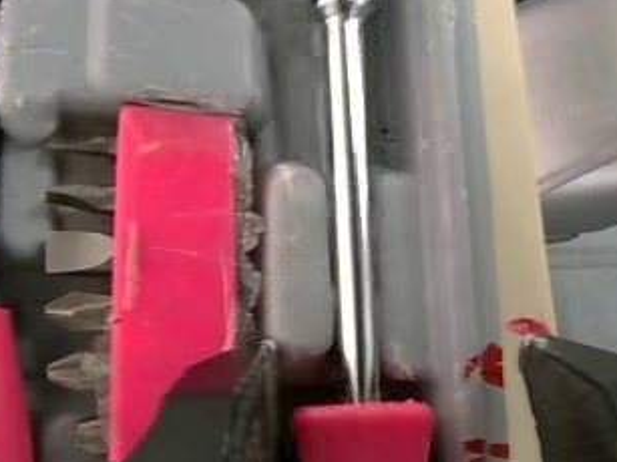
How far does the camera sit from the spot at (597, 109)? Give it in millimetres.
274
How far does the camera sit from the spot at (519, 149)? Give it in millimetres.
137
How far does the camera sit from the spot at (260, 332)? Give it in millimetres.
104
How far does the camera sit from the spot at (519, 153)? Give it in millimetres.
137
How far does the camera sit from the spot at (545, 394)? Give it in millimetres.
96
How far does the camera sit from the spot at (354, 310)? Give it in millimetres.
108
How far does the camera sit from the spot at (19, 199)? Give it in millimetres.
105
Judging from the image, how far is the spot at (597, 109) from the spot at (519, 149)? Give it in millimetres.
153
